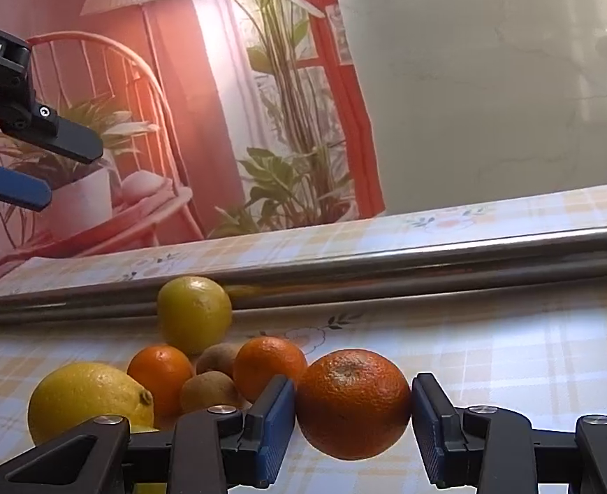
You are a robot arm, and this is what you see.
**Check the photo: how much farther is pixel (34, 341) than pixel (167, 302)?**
10.2 centimeters

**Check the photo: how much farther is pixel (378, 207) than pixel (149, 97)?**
40.8 centimeters

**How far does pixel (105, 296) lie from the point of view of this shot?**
38.1 centimeters

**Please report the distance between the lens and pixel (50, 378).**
21.7 centimeters

